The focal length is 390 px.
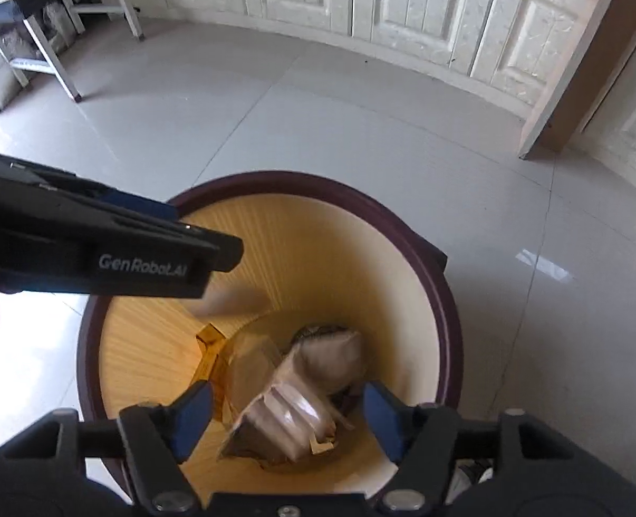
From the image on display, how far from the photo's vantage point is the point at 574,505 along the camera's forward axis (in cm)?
4.6

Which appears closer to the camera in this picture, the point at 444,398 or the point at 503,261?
the point at 444,398

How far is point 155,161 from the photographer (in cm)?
90.1

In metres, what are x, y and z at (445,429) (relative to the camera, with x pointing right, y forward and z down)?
(0.030, 0.081, 0.039)

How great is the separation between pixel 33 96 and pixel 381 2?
4.000 ft

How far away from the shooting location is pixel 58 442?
0.210 ft

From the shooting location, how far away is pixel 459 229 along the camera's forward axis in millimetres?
804

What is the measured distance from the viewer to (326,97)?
964 millimetres

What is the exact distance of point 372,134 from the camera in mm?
908

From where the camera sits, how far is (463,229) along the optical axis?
0.80m

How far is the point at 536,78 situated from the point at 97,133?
3.883 ft

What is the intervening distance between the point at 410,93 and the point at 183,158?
1.992ft

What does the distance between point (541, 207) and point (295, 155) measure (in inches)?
23.45

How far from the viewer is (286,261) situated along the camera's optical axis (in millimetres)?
348

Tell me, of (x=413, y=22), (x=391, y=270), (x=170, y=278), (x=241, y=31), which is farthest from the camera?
(x=241, y=31)

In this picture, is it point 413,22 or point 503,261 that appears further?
point 413,22

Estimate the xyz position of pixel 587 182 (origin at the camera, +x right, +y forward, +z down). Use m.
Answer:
(0.719, 0.854, -0.217)

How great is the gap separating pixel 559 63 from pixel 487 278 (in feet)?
1.73

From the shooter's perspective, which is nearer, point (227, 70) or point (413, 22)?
point (413, 22)

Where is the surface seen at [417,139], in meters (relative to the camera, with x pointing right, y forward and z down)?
(0.241, 0.901, -0.289)

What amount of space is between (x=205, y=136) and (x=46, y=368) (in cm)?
67.1

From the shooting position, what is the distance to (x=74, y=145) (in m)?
0.95

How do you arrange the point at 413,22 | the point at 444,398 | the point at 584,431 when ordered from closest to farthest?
the point at 444,398 → the point at 584,431 → the point at 413,22
